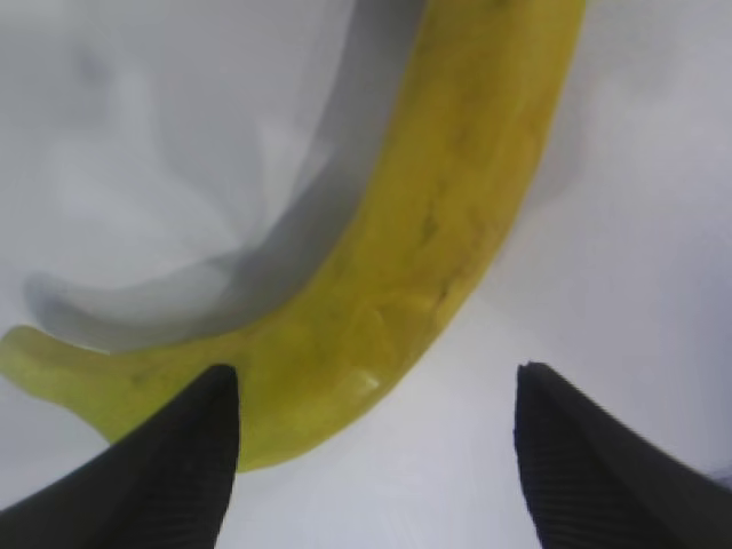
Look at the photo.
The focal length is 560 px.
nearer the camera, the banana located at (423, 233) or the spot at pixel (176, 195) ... The banana located at (423, 233).
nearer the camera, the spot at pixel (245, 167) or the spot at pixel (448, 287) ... The spot at pixel (448, 287).
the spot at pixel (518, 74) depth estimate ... 108 millimetres.
